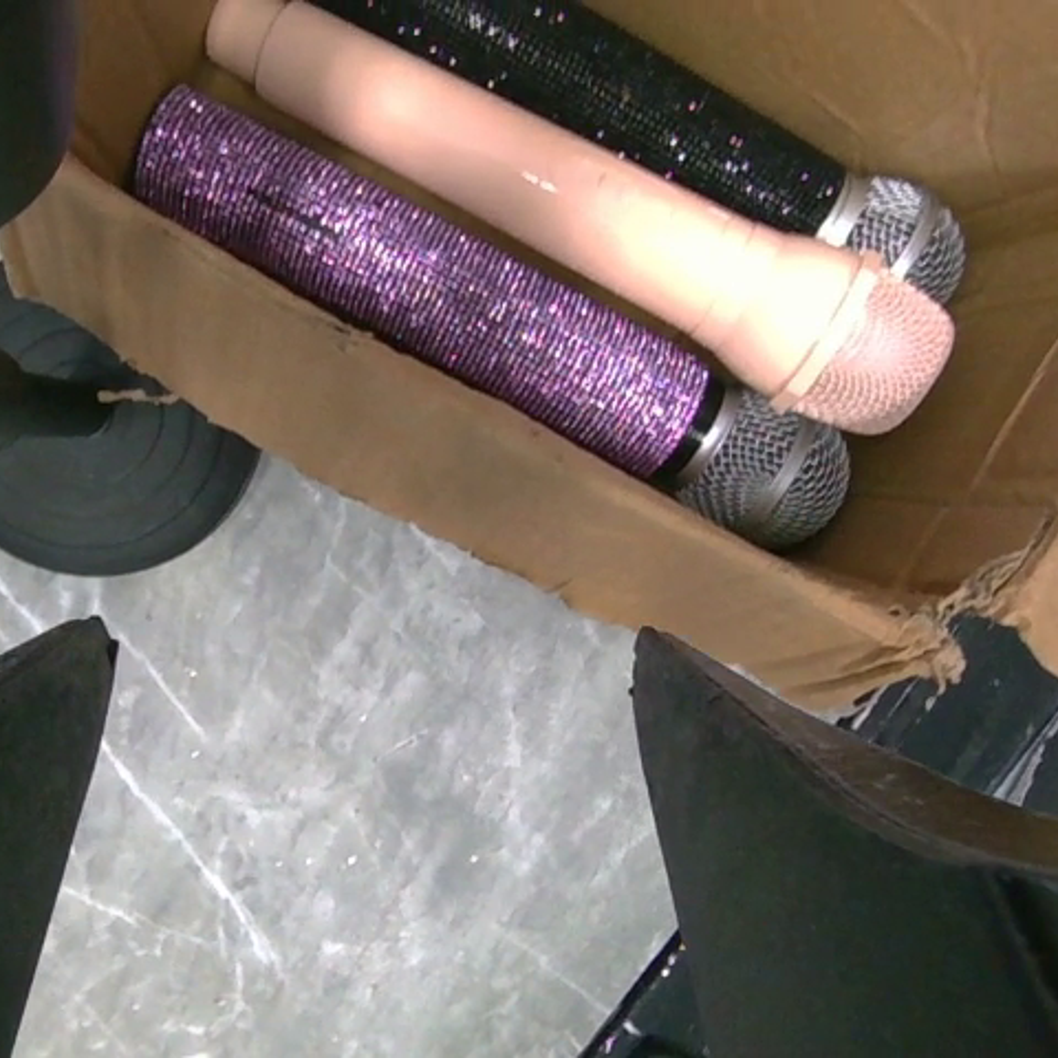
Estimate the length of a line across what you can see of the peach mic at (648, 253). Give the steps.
Physical size ≈ 22.6 cm
Endpoints: (213, 61), (933, 379)
Size in the image = sqrt((933 - 213)^2 + (379 - 61)^2) = 787 px
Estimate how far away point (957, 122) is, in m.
0.26
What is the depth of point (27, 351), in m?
0.30
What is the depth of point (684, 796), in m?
0.12
